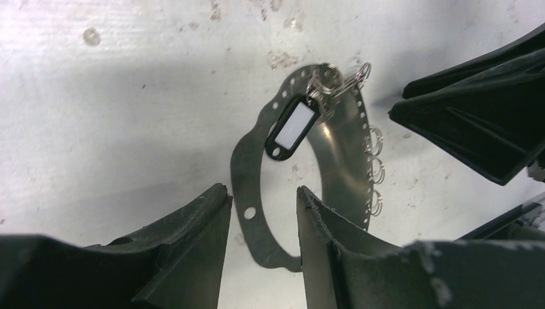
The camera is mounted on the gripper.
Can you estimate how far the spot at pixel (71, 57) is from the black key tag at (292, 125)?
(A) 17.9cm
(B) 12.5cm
B
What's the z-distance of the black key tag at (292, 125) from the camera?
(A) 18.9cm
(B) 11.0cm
A
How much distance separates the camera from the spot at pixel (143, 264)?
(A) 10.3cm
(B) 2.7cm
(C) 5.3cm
C
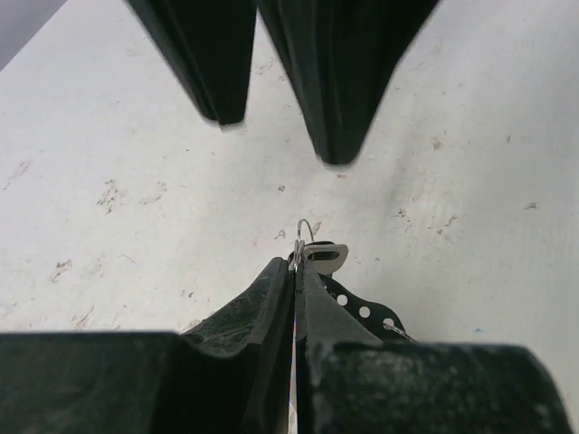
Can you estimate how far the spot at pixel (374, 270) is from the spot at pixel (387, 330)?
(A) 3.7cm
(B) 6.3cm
A
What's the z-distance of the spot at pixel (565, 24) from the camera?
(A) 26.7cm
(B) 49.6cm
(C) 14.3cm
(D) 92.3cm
A
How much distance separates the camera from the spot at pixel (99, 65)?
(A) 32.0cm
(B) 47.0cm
B
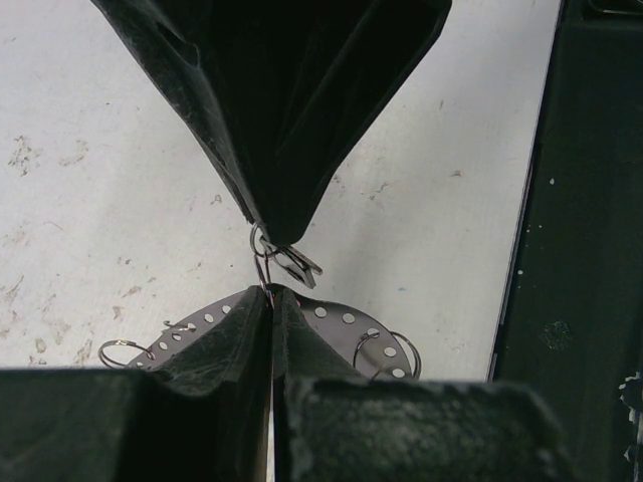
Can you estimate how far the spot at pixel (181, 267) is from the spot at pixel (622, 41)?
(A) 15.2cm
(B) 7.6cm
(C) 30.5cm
C
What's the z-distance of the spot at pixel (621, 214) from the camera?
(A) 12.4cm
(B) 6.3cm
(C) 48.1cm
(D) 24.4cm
D
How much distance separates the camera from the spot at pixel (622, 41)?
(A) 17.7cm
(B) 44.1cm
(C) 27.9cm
C
